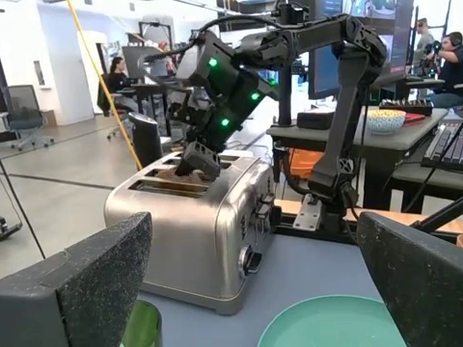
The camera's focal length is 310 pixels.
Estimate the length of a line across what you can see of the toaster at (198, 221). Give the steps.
Real size ~ 30.8 cm
Edge pixels: (109, 195), (268, 243)
Size in pixels = sqrt((268 - 109)**2 + (243 - 195)**2) = 166 px
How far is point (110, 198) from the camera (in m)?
0.53
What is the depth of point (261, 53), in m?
0.43
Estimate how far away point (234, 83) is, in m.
0.45
